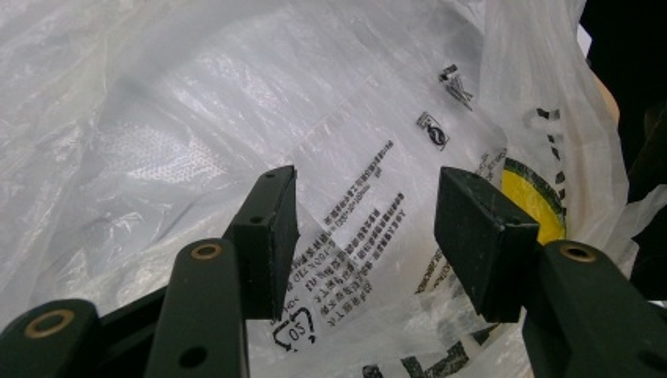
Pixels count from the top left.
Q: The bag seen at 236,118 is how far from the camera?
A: Estimated at 13.7 cm.
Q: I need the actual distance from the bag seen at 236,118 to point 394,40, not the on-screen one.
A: Estimated: 11.3 cm.
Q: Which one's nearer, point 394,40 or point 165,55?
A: Point 165,55 is in front.
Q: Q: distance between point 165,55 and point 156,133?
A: Around 3.3 cm, point to point.
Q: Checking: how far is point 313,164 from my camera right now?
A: Its depth is about 14.8 cm.
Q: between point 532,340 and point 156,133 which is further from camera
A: Looks like point 156,133.
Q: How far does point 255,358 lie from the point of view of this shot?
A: Estimated at 11.2 cm.
